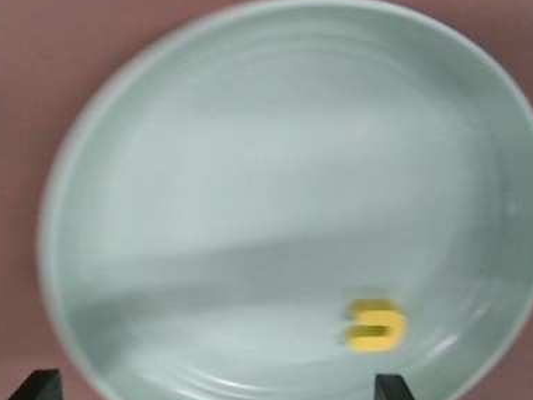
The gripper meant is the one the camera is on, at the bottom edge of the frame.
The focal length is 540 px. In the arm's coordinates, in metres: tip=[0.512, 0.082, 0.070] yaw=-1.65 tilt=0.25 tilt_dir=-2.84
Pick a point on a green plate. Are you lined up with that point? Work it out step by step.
Green plate: at (227, 173)
Where the gripper would land: (215, 271)
Offset right in the image ~ 0.007 m
Offset up in the image ~ 0.044 m
Image right, in the arm's axes = (cos(yaw), sin(yaw)) = (cos(-1.65), sin(-1.65)) = (-0.079, -0.997)
Image up, in the arm's axes = (-sin(yaw), cos(yaw)) = (0.997, -0.079)
Move = offset right * image right + offset up * image up = 0.007 * (-0.079, -0.997) + 0.044 * (0.997, -0.079) = (0.043, -0.010) m
Target = tip + move = (0.512, 0.082) + (0.043, -0.010) = (0.555, 0.072) m
Length of the move = sqrt(0.043**2 + (-0.010)**2) = 0.044 m
Lined up (within 0.02 m)? 0.044 >= 0.02, so no
